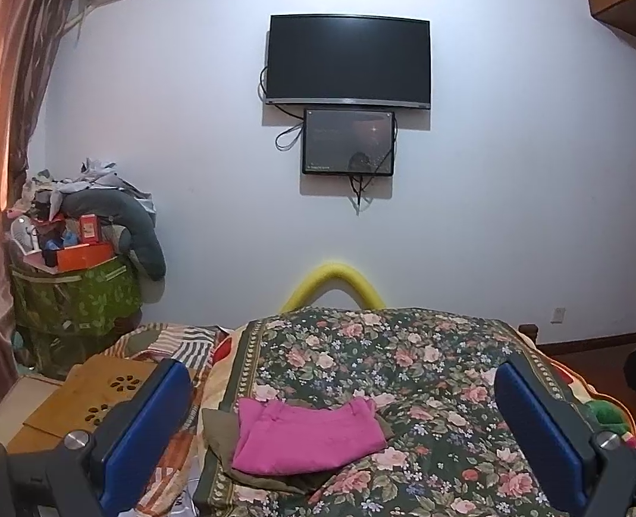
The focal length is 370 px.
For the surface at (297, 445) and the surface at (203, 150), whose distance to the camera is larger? surface at (203, 150)
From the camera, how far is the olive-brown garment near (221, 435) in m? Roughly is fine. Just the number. 0.6
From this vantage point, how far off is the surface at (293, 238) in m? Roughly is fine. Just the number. 1.7
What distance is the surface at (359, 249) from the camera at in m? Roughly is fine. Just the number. 1.7
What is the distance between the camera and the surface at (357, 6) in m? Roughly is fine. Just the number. 1.4
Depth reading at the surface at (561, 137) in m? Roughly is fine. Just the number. 1.5
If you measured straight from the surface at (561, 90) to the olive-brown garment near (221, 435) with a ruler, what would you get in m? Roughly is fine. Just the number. 2.1
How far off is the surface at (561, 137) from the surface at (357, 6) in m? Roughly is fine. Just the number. 1.2
